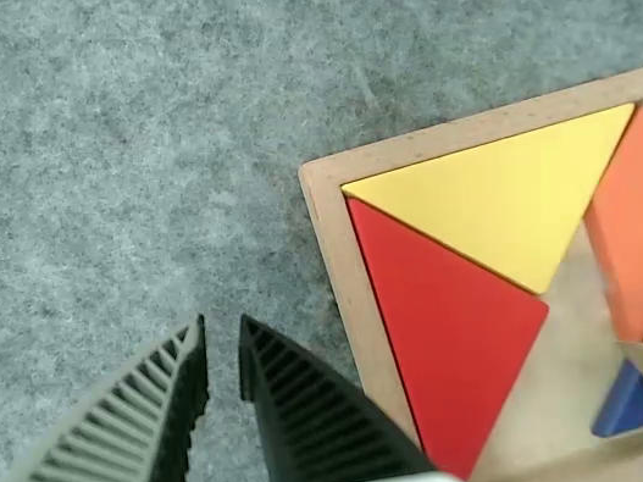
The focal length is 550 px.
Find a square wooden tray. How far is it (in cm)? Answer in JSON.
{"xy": [542, 470], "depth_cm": 16.5}
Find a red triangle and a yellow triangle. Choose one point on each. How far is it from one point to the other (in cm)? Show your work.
Red triangle: at (460, 326), depth ~ 16.4 cm
Yellow triangle: at (504, 201), depth ~ 17.0 cm
Difference in the image plane ~ 4.1 cm
Depth difference = 17.0 - 16.4 = 0.6 cm
Total distance = sqrt(difference in the image plane**2 + depth difference**2) = sqrt(4.1**2 + 0.6**2) = 4.1 cm
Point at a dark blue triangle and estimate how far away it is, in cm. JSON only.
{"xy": [628, 409], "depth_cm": 16.3}
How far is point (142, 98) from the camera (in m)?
0.179
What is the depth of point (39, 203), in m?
0.174
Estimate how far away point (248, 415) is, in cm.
16.6
